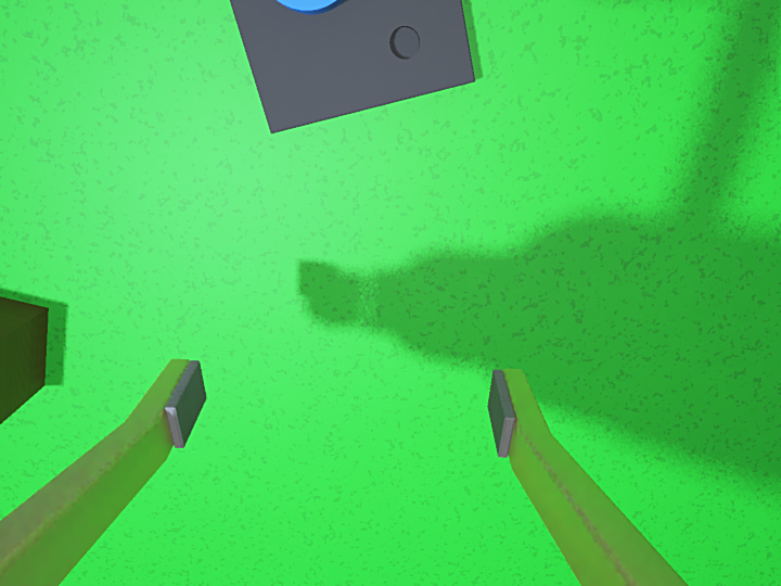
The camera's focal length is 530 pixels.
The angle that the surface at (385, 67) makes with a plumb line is 90 degrees.
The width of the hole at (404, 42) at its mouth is 9 mm.
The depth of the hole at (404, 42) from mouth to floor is 4 mm.
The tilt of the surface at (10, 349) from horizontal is 90 degrees.
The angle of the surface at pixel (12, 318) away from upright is 0 degrees.
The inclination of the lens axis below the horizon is 69 degrees.
